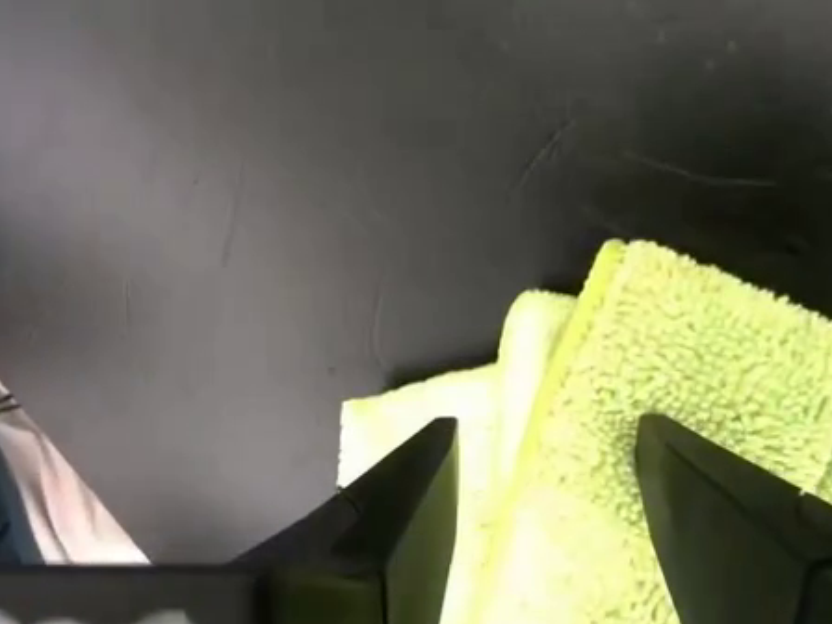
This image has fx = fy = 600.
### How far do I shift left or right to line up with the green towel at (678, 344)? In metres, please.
0.023 m to the right.

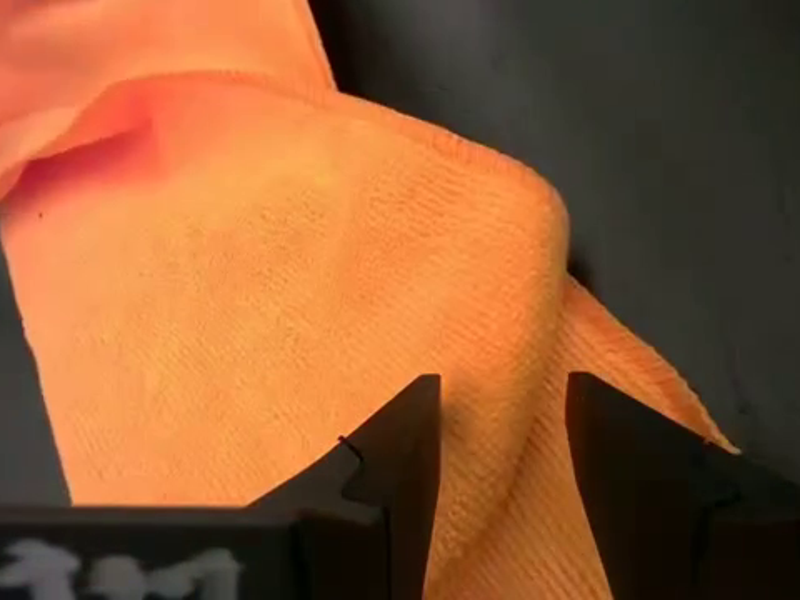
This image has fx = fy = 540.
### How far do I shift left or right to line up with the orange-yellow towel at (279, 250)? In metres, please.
0.058 m to the left.

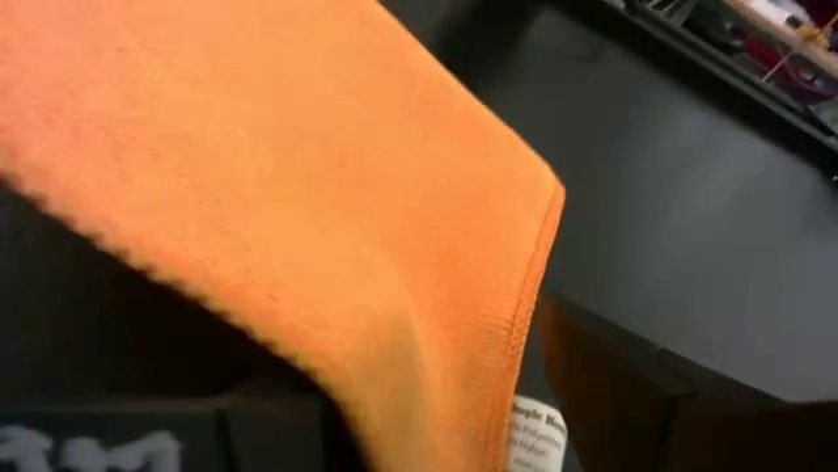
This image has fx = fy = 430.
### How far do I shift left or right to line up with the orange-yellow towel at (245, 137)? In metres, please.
0.057 m to the left.

